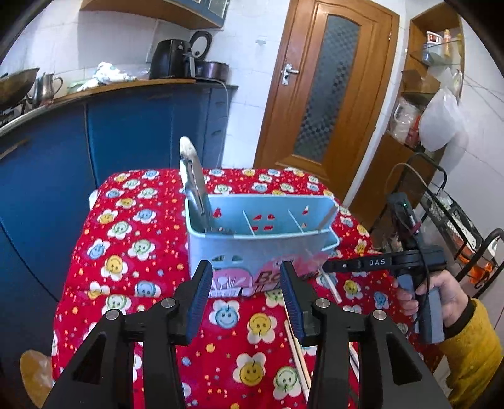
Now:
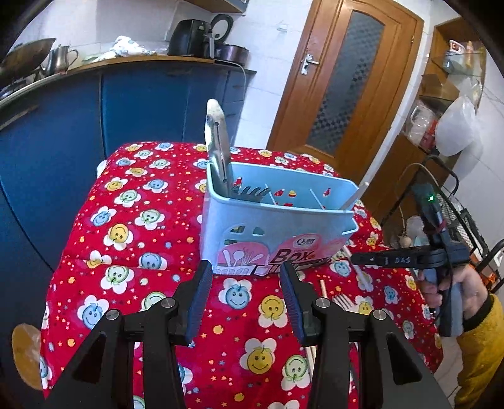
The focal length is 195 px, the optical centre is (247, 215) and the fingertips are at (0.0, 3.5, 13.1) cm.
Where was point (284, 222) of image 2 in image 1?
[262, 248]
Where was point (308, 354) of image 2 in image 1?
[297, 365]
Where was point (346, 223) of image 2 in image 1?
[324, 241]
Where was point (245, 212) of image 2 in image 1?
[223, 243]
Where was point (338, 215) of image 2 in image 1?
[314, 236]
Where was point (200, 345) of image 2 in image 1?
[195, 363]
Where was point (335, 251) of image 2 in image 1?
[318, 266]
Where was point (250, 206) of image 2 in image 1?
[226, 238]
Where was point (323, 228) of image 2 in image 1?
[301, 249]
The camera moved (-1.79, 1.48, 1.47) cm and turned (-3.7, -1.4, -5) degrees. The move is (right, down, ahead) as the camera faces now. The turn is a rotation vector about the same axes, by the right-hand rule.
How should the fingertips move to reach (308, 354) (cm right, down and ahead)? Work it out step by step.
In image 1: (297, 365)
Lens distortion: too large to triangulate
Depth by eye: about 15.5 cm
Right of the camera: about 6.2 cm
Down from the camera: about 14.2 cm
From the fingertips = (right, down, depth) - fingertips = (6.2, 14.2, 15.5) - (0.0, 3.5, 13.1) = (6.2, 10.7, 2.4) cm
Is that point where the fingertips would close? no
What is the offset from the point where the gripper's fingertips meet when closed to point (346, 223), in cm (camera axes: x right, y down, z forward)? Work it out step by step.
In image 1: (324, 241)
Lens distortion: too large to triangulate
Depth by eye: about 19.1 cm
Right of the camera: about 10.6 cm
Down from the camera: about 0.9 cm
From the fingertips = (right, down, depth) - fingertips = (10.6, 0.9, 19.1) - (0.0, 3.5, 13.1) = (10.6, -2.6, 6.0) cm
Is that point where the fingertips would close? no
